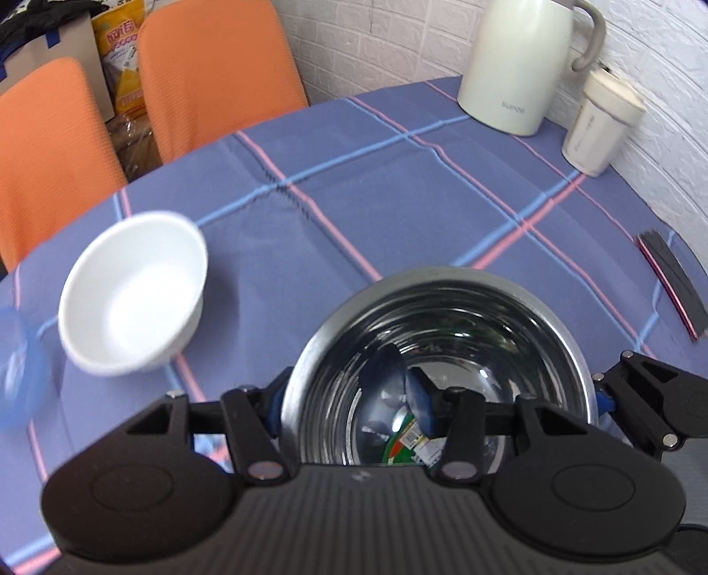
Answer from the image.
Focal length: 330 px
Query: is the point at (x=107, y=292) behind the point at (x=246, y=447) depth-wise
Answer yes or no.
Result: yes
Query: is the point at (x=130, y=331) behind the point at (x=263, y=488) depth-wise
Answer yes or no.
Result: yes
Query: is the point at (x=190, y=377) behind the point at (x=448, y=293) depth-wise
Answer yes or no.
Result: yes
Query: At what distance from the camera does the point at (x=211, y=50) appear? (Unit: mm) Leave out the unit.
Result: 506
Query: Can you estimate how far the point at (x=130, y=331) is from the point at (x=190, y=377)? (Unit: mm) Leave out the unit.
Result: 59
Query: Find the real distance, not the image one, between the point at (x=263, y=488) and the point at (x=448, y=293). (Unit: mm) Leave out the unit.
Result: 112
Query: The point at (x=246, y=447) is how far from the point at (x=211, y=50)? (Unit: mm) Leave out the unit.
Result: 772
